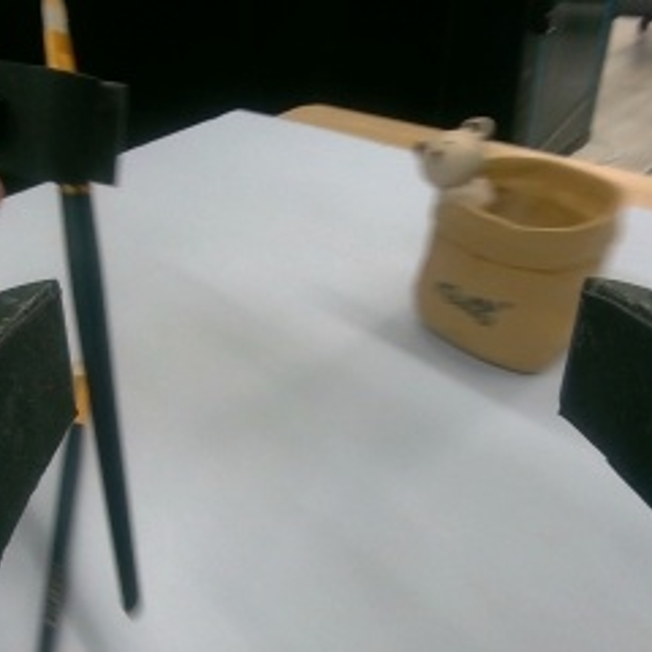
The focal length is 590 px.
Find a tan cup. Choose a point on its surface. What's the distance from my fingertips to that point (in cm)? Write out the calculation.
Where the fingertips would meet: at (323, 360), depth ~ 11.2 cm
Tan cup: at (520, 251), depth ~ 23.8 cm
Forward = object depth - fingertip depth = 23.8 - 11.2 = 12.6 cm
Right of the fingertips ~ 9.0 cm
Down from the fingertips ~ -3.7 cm
Total distance = sqrt(forward**2 + right**2 + down**2) = sqrt(12.6**2 + 9.0**2 + (-3.7)**2) = 15.9 cm
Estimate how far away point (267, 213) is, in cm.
43.6
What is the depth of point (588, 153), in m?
2.10
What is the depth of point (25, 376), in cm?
8.2
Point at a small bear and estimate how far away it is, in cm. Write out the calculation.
Pixel: (452, 153)
Edge pixels: (453, 132), (456, 203)
Apparent size = sqrt((456 - 453)**2 + (203 - 132)**2) = 71 px
Actual size ~ 2.9 cm
Distance from the camera = focal length * actual size / apparent size = 590 * 2.9 / 71 = 24.1 cm
